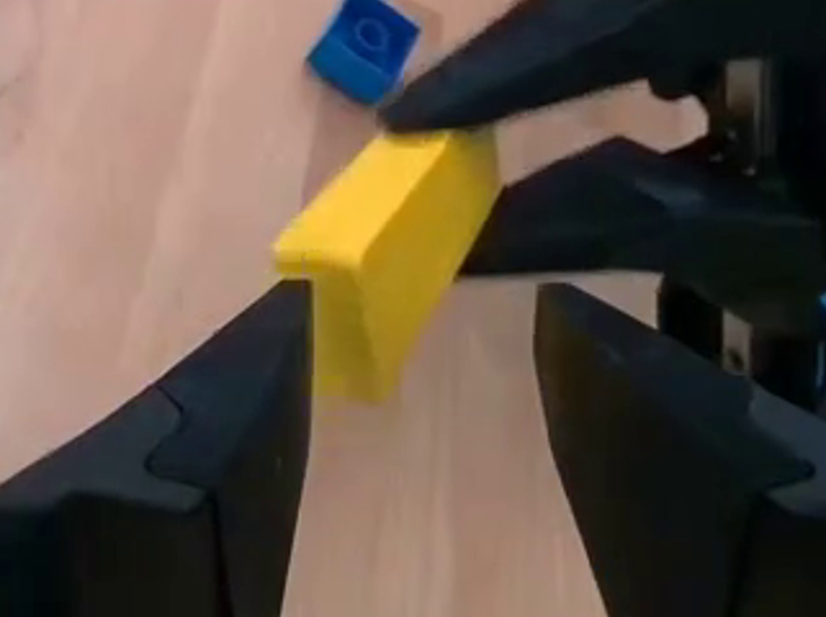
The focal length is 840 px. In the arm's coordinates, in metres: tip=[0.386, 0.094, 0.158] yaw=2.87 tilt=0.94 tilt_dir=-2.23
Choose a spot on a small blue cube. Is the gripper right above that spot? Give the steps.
Small blue cube: at (361, 52)
Spot straight below the gripper: (387, 355)
Error right in the image ≈ 0.060 m, ignoring height (the point only appears left of the landing spot because of the viewpoint)
Error up in the image ≈ 0.157 m
Image right, in the arm's axes = (cos(yaw), sin(yaw)) = (cos(2.87), sin(2.87)) = (-0.963, 0.268)
Image up, in the arm's axes = (-sin(yaw), cos(yaw)) = (-0.268, -0.963)
Move = error right · image right + error up · image up = 0.060 · (-0.963, 0.268) + 0.157 · (-0.268, -0.963) = (-0.100, -0.135) m
New position = tip + move = (0.386, 0.094) + (-0.100, -0.135) = (0.286, -0.041) m
Distance to move = √((-0.100)² + (-0.135)²) = 0.168 m
Lined up (within 0.02 m)? 0.168 ≥ 0.02, so no
